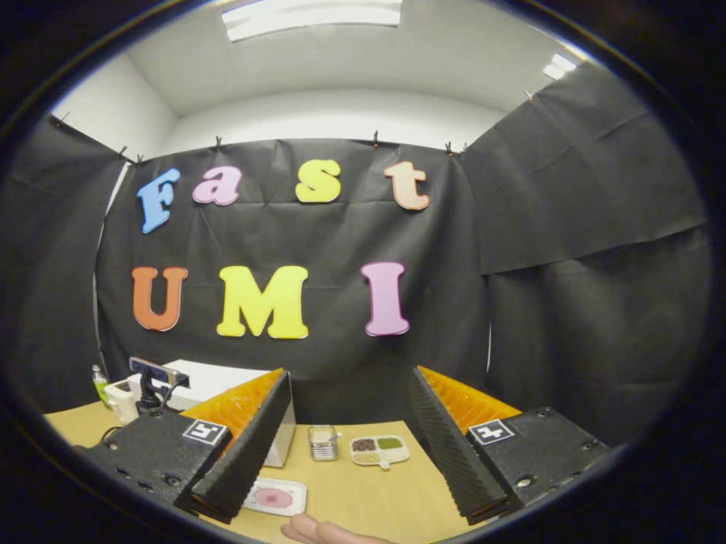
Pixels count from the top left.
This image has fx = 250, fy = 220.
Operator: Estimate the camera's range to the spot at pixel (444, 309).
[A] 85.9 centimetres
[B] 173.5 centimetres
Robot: A
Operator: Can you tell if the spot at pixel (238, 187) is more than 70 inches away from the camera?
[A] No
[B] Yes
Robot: A
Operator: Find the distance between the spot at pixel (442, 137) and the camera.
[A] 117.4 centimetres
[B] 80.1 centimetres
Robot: A
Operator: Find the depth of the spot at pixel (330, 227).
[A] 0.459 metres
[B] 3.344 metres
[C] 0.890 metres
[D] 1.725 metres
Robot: C
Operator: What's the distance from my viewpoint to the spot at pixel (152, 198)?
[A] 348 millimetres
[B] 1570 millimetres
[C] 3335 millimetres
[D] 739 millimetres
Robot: D
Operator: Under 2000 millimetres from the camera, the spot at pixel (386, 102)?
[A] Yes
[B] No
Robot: A
